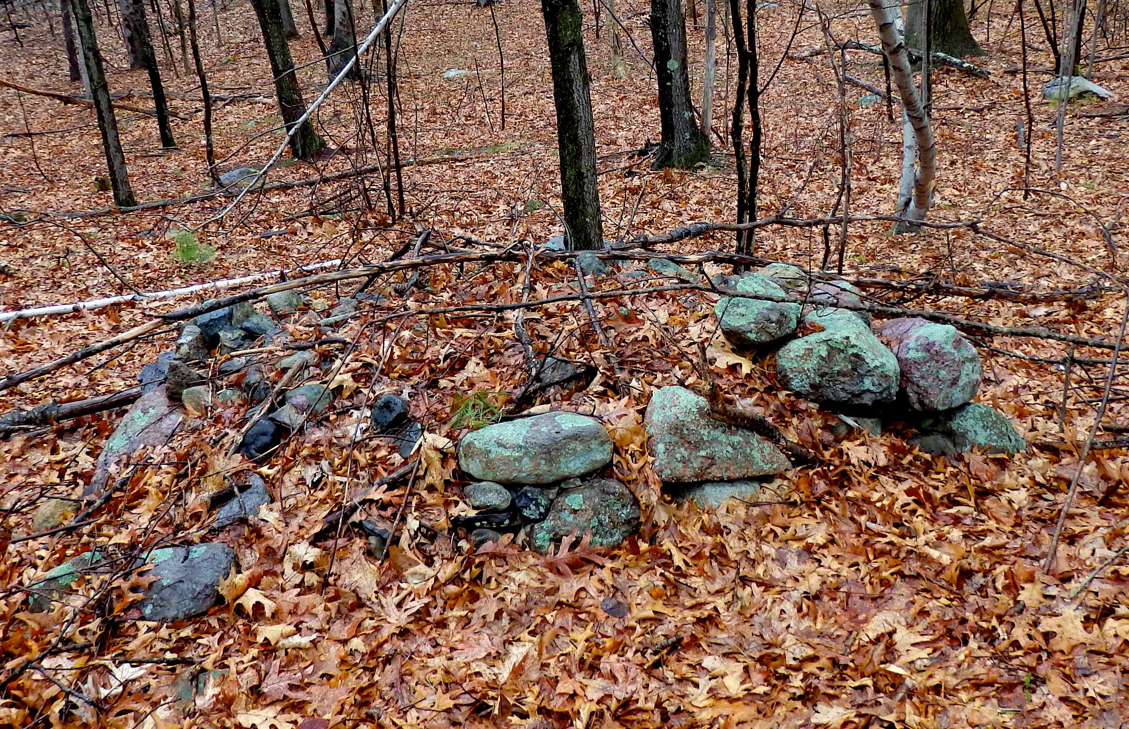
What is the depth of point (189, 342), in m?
5.340
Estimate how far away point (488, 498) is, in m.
3.801
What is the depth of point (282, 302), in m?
5.918
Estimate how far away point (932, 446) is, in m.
4.246
